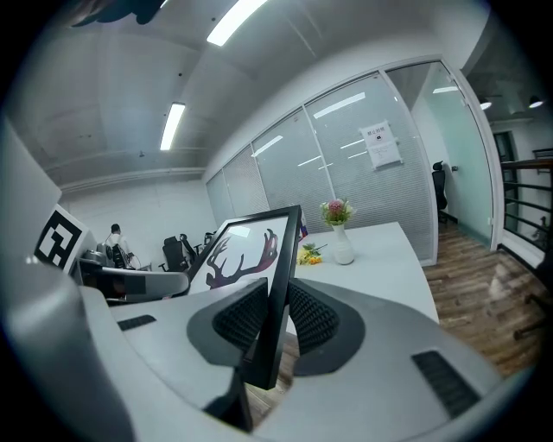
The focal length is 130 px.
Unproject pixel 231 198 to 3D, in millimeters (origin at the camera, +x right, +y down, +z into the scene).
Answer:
(-1187, -430, 3066)

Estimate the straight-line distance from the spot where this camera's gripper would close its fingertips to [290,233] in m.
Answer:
0.055

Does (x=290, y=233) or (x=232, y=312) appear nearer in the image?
(x=232, y=312)

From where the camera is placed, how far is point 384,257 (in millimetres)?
499

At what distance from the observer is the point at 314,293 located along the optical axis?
0.078m

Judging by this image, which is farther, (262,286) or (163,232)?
(163,232)

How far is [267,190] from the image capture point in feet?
7.431

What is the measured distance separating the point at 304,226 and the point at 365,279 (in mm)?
921

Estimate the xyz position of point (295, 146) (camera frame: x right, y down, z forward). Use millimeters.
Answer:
(221, -1007, 1732)

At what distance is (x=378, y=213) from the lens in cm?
127.4

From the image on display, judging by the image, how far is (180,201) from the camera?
3.337 meters

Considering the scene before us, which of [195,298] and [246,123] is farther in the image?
[246,123]

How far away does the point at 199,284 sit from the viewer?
0.444ft

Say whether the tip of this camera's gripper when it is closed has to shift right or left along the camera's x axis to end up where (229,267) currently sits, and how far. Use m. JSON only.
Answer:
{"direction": "left", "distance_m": 0.051}

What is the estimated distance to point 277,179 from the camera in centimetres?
206.4

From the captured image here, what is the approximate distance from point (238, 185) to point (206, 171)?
1.717m

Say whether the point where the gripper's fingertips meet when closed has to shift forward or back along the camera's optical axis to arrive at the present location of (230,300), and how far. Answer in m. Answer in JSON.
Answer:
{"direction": "back", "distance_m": 0.040}

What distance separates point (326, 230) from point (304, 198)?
21.43 inches

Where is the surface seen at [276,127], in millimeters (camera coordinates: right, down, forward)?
(-43, -1414, 1832)

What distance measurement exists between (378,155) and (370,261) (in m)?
1.231

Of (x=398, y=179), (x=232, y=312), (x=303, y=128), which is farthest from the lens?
(x=303, y=128)

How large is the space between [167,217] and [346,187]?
4.287 m

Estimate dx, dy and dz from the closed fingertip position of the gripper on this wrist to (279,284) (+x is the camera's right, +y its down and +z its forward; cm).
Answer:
(0.7, 0.9, 0.4)

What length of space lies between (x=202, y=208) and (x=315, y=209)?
3.538 metres

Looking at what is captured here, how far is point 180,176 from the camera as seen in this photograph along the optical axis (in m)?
3.427

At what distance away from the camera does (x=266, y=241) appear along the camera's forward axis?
14.8 centimetres

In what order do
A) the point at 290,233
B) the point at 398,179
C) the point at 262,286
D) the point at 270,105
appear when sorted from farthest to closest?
1. the point at 270,105
2. the point at 398,179
3. the point at 290,233
4. the point at 262,286
